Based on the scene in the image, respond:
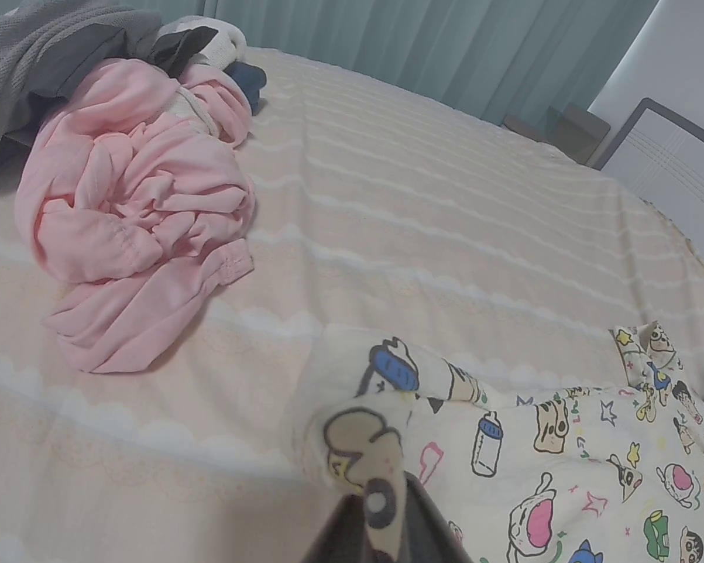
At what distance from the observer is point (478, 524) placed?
4.59 inches

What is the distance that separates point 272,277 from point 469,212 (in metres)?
0.273

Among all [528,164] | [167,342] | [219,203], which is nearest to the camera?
[167,342]

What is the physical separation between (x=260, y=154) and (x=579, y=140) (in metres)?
1.418

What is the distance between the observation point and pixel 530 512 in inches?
4.88

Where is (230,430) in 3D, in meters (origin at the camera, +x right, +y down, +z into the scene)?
(-0.059, 0.068, 0.128)

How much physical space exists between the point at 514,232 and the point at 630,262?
31.9cm

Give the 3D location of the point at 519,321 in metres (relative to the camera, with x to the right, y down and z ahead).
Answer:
(0.147, 0.033, 0.240)

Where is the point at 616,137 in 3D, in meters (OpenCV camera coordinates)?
(1.105, -0.662, 0.955)

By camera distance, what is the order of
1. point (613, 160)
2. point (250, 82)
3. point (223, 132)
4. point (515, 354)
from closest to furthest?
1. point (515, 354)
2. point (223, 132)
3. point (250, 82)
4. point (613, 160)

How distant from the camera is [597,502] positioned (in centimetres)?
13.0

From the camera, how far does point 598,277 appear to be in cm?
37.0

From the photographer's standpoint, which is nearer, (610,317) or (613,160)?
(610,317)

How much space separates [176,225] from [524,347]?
10.33 inches

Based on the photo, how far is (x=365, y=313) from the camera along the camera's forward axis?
19.9cm

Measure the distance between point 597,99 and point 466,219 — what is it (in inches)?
60.05

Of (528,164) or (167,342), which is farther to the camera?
(528,164)

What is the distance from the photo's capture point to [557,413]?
16.3 centimetres

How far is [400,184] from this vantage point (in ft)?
1.178

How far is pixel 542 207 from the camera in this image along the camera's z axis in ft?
1.619

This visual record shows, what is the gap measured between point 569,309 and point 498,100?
1.382 m

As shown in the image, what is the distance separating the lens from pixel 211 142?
0.196 m

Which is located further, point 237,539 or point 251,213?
point 251,213
